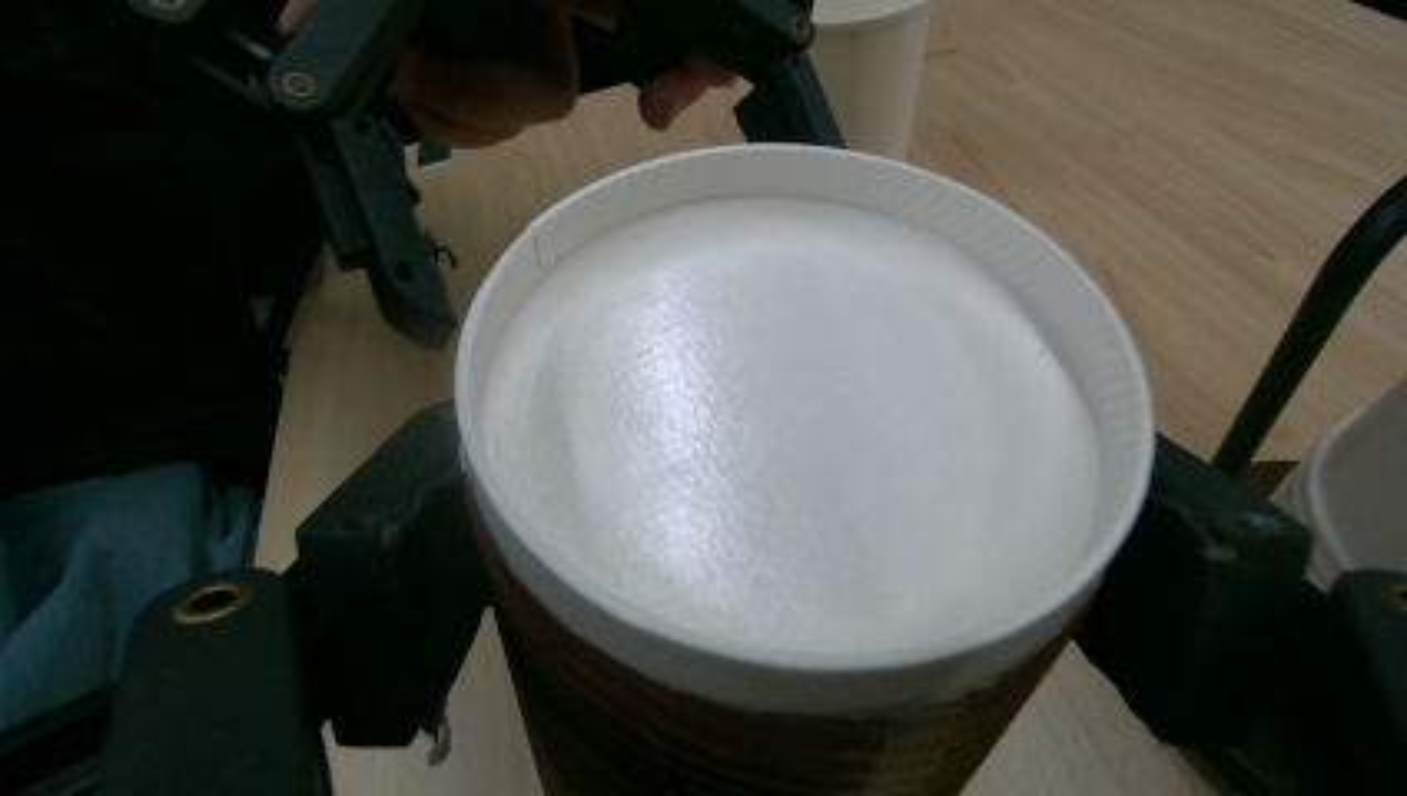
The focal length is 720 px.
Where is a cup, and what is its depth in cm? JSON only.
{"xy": [794, 432], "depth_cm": 7.5}
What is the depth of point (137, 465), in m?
0.339
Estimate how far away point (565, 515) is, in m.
0.070
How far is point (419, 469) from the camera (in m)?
0.076
